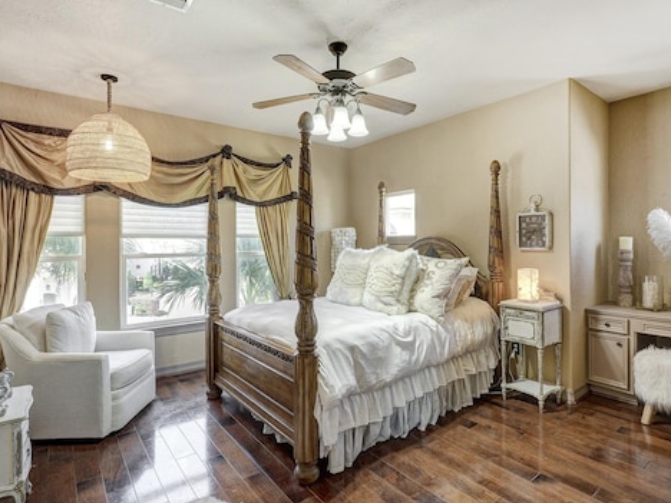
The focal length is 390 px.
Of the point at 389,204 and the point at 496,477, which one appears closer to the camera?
the point at 496,477

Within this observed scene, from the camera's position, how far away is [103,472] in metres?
2.51

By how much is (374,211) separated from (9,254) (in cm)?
386

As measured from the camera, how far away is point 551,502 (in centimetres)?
210

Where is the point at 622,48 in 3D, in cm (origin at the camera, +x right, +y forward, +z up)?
(208, 277, 147)

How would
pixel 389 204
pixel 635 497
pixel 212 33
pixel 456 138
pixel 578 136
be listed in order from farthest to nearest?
pixel 389 204 → pixel 456 138 → pixel 578 136 → pixel 212 33 → pixel 635 497

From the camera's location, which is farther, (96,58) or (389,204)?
(389,204)

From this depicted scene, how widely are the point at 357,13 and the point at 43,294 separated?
3687 mm

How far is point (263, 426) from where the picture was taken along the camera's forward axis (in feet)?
9.92

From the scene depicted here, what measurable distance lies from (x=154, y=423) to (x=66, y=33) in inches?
114

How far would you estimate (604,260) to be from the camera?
3767 mm

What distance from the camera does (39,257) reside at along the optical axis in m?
3.64

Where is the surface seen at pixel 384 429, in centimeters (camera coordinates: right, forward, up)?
(36, 284, -128)

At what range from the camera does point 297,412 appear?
2349 millimetres

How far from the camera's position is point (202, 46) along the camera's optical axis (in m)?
2.82

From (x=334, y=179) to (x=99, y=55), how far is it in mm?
3209

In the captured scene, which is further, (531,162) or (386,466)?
(531,162)

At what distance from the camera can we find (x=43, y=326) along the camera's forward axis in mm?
3018

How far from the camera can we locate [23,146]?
139 inches

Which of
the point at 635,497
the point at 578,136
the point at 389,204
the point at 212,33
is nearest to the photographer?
the point at 635,497

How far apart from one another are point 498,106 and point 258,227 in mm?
2965

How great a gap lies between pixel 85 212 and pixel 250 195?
65.8 inches

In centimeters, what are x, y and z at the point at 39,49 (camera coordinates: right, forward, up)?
(-213, 290, 146)
